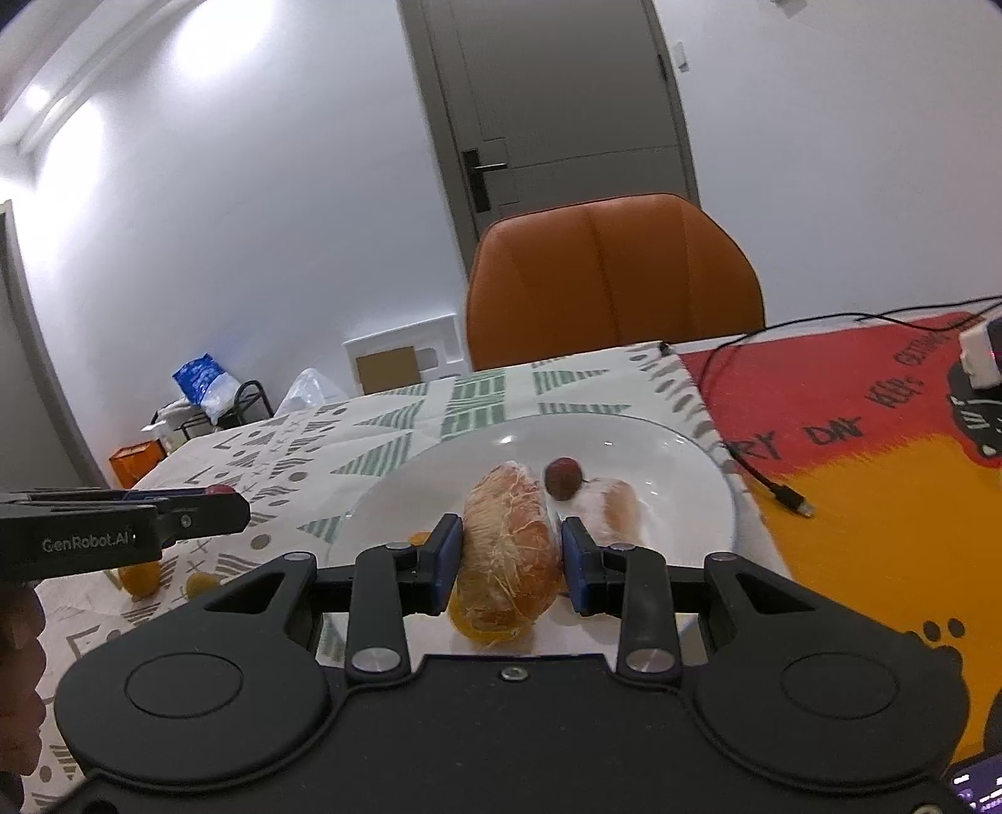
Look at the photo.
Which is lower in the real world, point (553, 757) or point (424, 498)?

Point (424, 498).

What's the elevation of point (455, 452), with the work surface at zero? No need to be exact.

0.03 m.

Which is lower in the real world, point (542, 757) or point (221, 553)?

Point (221, 553).

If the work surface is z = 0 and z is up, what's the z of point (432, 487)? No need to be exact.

0.02 m.

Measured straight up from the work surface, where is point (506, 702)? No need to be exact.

0.13 m.

